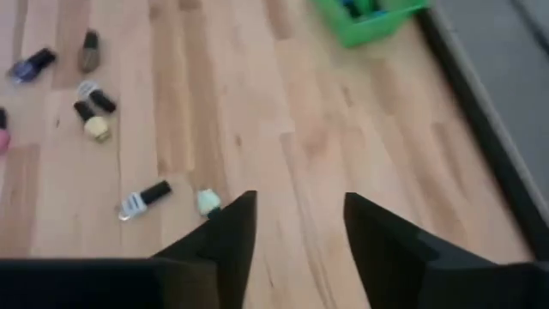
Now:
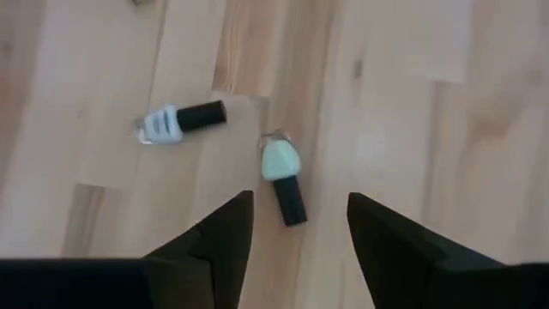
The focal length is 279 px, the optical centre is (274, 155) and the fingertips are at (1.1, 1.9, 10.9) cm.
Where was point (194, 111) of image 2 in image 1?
[150, 190]
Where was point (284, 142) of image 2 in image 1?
[207, 190]
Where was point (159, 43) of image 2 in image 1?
[118, 158]
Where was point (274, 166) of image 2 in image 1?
[205, 205]
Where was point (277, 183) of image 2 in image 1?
[209, 214]
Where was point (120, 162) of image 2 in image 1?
[109, 237]
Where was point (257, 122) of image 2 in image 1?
[189, 185]
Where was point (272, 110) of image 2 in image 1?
[196, 175]
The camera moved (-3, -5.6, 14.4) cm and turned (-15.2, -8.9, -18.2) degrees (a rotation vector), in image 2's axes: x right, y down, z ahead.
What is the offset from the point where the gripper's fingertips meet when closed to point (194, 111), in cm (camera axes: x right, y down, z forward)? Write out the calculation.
Match in image 1: (150, 190)
Lens distortion: small
Without the rotation = (150, 190) rotated by (15.2, 8.9, 18.2) degrees = (204, 84)
Shift in y = 84 - 111 = -27 px
Pixels from centre = 84 - 155 = -71 px
Depth = (focal length * move down - pixels from centre * move ahead) / shift = (279 * (-5.6) - (-71) * 14.4) / (-27) = (-1562.4 - (-1022.4)) / (-27) = -540 / (-27) = 20.0 cm
Right of the camera = (x - centre x) * depth / focal length = (194 - 274) * 20.0 / 279 = -5.7 cm
Down from the camera = (y - centre y) * depth / focal length = (111 - 155) * 20.0 / 279 = -3.2 cm
Offset = (right, down, depth) - fingertips = (-5.7, -3.2, 20.0) - (1.1, 1.9, 10.9) = (-6.8, -5.1, 9.1) cm
Between the fingers? no
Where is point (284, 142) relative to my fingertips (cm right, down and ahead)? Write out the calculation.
Match in image 1: (207, 190)
Lens distortion: small
Without the rotation = (207, 190) rotated by (15.2, 8.9, 18.2) degrees = (255, 101)
Shift in y = 101 - 142 = -41 px
Pixels from centre = 101 - 155 = -54 px
Depth = (focal length * move down - pixels from centre * move ahead) / shift = (279 * (-5.6) - (-54) * 14.4) / (-41) = (-1562.4 - (-777.6)) / (-41) = -784.8 / (-41) = 19.1 cm
Right of the camera = (x - centre x) * depth / focal length = (284 - 274) * 19.1 / 279 = 0.7 cm
Down from the camera = (y - centre y) * depth / focal length = (142 - 155) * 19.1 / 279 = -0.9 cm
Offset = (right, down, depth) - fingertips = (0.7, -0.9, 19.1) - (1.1, 1.9, 10.9) = (-0.4, -2.8, 8.2) cm
Between the fingers? no
